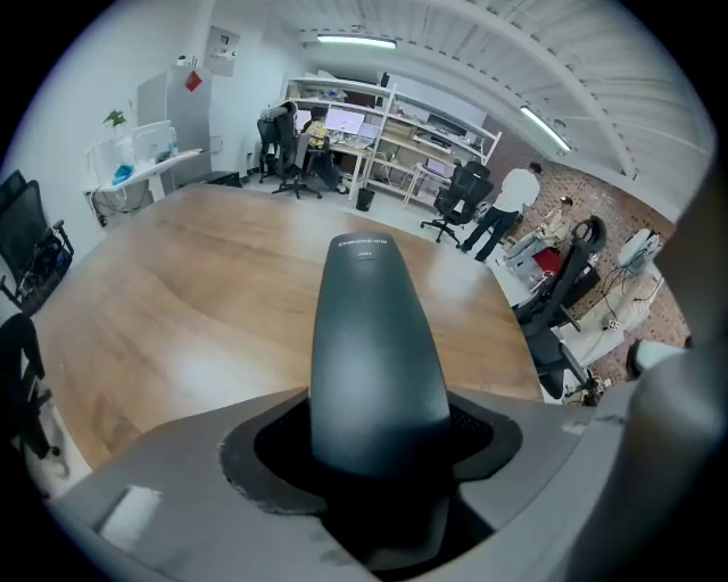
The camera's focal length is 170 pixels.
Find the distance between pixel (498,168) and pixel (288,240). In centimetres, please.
584.3 centimetres
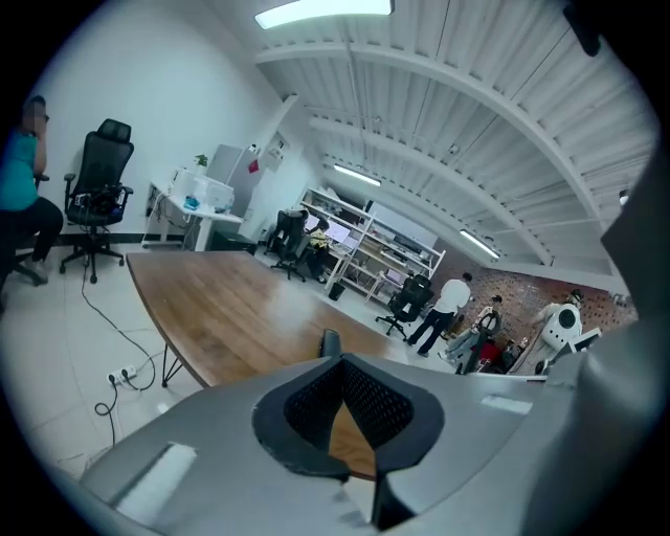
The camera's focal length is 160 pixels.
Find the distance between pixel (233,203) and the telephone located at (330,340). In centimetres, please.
206.5 centimetres
